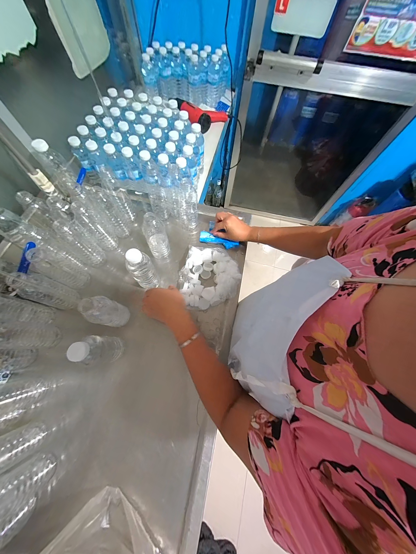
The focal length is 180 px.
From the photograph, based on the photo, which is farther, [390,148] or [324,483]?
[390,148]

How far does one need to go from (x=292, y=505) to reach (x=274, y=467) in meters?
0.029

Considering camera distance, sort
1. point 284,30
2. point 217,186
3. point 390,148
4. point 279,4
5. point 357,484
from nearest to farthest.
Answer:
1. point 357,484
2. point 279,4
3. point 284,30
4. point 390,148
5. point 217,186

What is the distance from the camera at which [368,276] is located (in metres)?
0.207

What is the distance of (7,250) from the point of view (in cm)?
42.8

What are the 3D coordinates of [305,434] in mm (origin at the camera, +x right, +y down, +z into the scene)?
(93, 151, 170)

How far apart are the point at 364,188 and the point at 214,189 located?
3.694ft

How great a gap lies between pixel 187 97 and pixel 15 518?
150.8cm

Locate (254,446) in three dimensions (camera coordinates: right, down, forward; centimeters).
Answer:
(5.7, 21.1, 22.0)

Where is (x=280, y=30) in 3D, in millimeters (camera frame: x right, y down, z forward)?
(314, -1072, 768)

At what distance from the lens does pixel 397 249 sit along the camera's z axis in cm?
20.6

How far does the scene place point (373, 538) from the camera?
113mm

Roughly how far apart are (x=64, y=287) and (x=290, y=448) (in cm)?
56.5

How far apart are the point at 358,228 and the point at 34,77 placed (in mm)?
996

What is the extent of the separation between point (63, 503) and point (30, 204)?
65.2 centimetres

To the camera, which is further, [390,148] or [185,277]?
[390,148]

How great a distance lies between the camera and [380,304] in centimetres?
18.0

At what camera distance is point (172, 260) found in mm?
564

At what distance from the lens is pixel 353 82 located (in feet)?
2.762

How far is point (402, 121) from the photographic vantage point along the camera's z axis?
3.104 feet

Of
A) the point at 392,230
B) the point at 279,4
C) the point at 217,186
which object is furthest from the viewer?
the point at 217,186

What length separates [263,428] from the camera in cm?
22.4

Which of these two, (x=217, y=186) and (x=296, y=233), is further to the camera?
(x=217, y=186)
